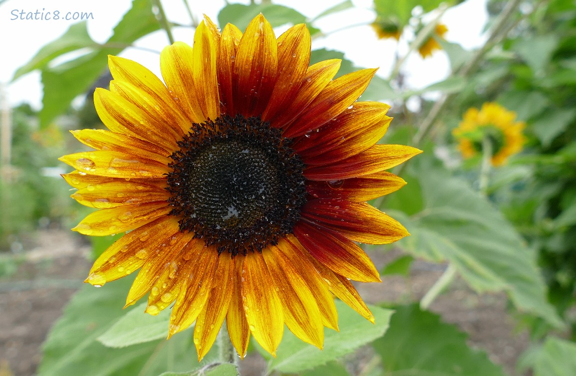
**Camera distance of the flower disc florets at x=237, y=184? No need to be exact. Tell me briefly.**
Estimated at 27 centimetres.

**The yellow petal at x=115, y=165 — how long is it? No need to be exact. Tell me briefly.**
Roughly 4 centimetres at its longest.

**Compute the depth of the orange petal at x=363, y=163 in camera coordinates. No need to be exact. Tell me briefly.**
24 centimetres.

**Work out how far the yellow petal at x=115, y=165 is from the camera's viewpoint. No need to be exact. Tell me briefly.**
Somewhere near 23 centimetres.

